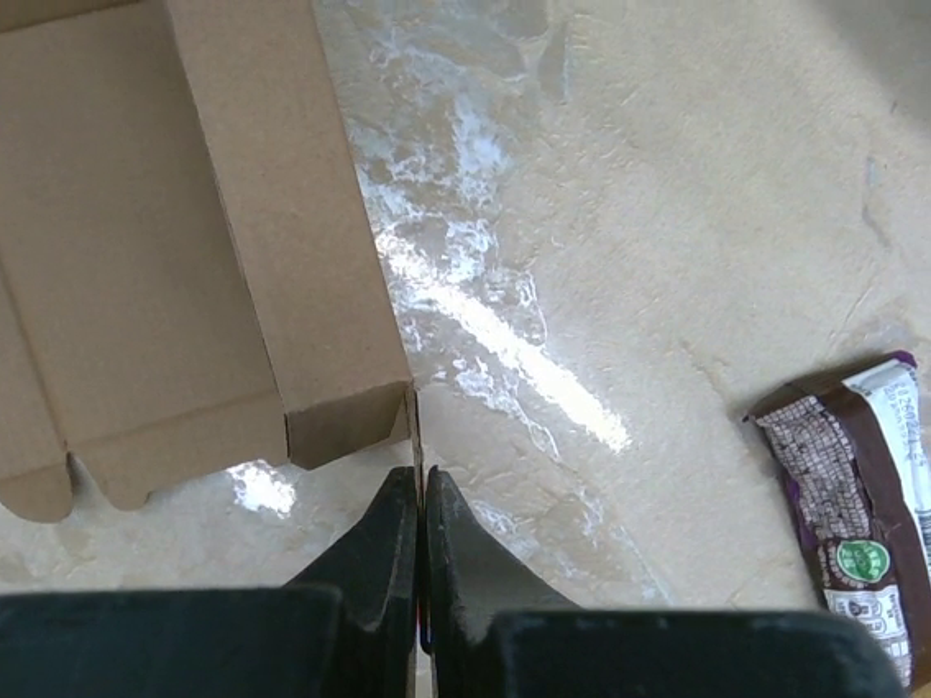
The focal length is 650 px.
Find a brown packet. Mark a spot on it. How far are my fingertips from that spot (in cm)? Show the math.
Where the fingertips would meet: at (422, 482), depth ~ 14.9 cm
Brown packet: at (839, 427), depth ~ 20.7 cm
Forward = object depth - fingertip depth = 20.7 - 14.9 = 5.8 cm
Right of the fingertips ~ 13.5 cm
Down from the fingertips ~ -1.0 cm
Straight-line distance = sqrt(forward**2 + right**2 + down**2) = sqrt(5.8**2 + 13.5**2 + (-1.0)**2) = 14.7 cm
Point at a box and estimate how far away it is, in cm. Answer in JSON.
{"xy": [132, 242], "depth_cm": 18.9}
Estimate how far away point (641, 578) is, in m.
0.227
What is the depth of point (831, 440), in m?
0.207
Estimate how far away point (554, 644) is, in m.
0.032
